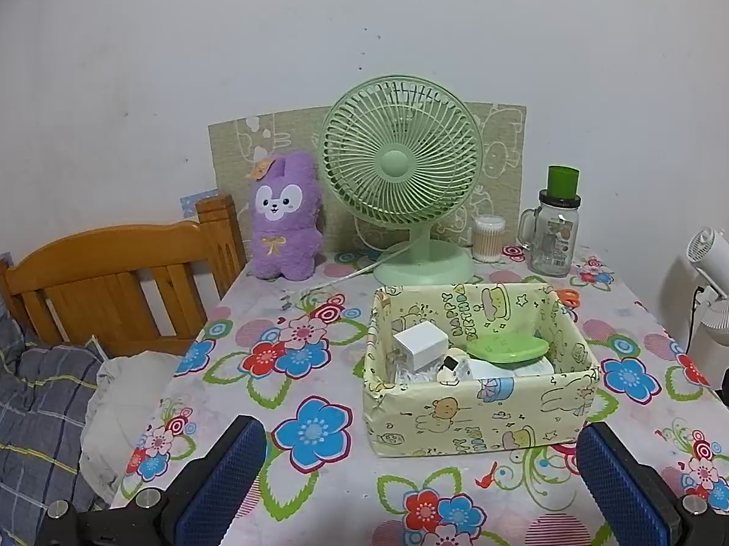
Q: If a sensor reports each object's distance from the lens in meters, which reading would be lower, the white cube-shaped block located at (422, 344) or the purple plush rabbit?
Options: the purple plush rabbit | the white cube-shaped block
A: the white cube-shaped block
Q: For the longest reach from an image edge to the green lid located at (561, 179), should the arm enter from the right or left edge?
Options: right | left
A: left
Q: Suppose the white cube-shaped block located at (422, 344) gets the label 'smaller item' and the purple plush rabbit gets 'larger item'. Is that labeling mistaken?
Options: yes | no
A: no
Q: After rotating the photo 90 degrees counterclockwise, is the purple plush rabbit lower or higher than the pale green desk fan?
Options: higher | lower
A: lower
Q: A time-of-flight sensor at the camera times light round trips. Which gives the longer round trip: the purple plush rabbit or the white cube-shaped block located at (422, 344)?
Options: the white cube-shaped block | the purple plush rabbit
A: the purple plush rabbit
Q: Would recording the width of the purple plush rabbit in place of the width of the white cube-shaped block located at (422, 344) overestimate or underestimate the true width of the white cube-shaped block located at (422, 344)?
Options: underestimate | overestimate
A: overestimate
